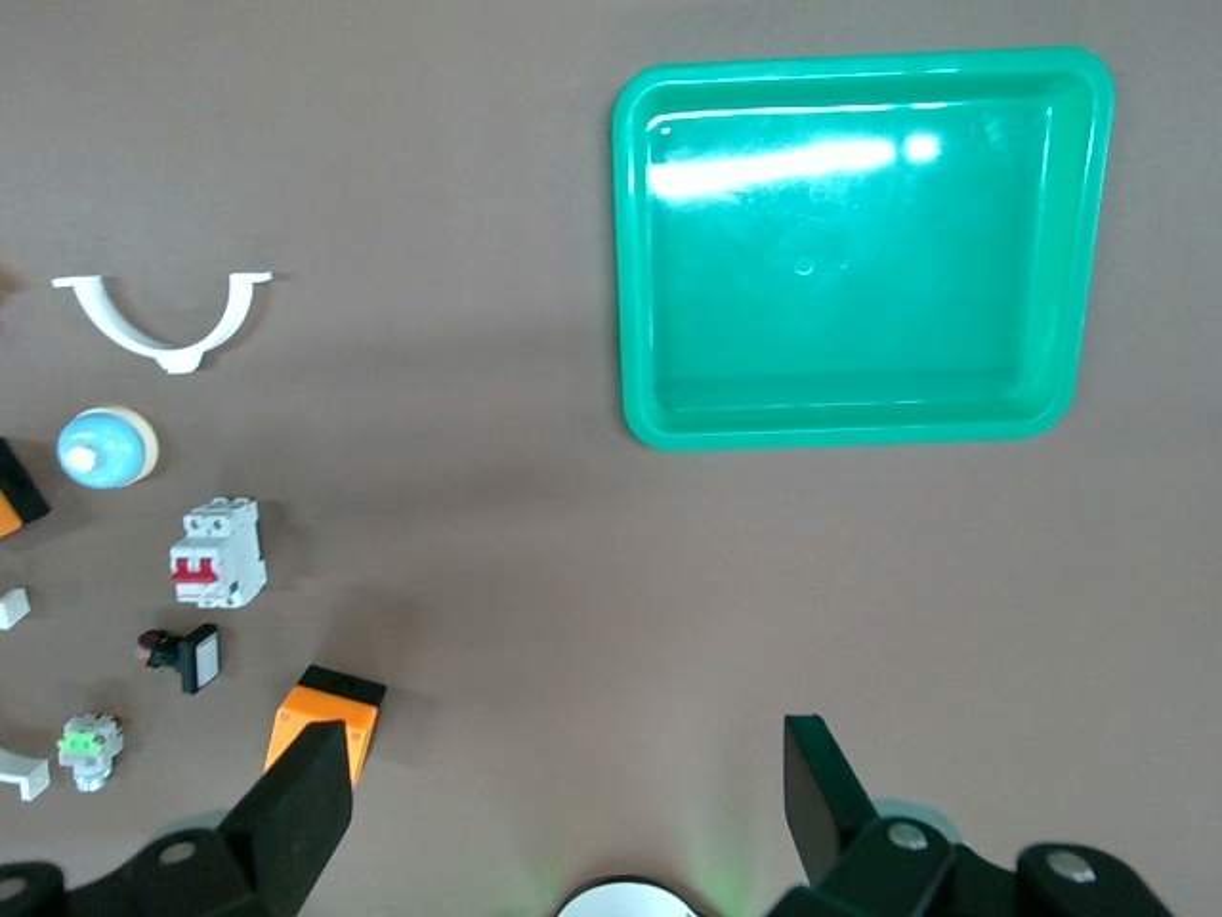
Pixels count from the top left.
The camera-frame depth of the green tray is 535 millimetres.
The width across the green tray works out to 333 millimetres.
